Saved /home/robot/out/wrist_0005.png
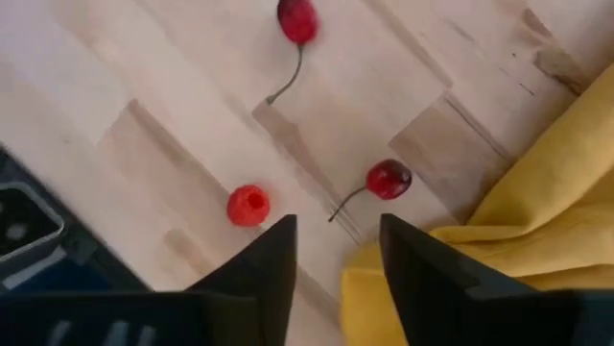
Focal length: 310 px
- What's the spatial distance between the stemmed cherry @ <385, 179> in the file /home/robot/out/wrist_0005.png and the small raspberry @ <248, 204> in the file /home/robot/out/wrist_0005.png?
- 7.2 centimetres
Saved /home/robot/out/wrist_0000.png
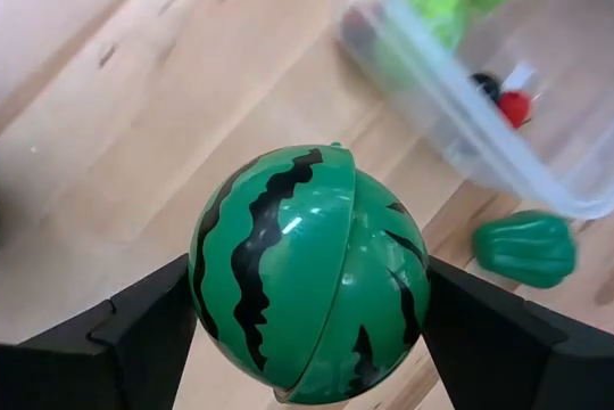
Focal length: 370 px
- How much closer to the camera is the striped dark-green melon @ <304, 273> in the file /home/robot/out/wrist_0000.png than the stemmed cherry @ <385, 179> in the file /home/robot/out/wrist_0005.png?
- 7.9 centimetres
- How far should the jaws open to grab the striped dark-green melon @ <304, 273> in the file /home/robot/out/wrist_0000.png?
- 5.8 centimetres
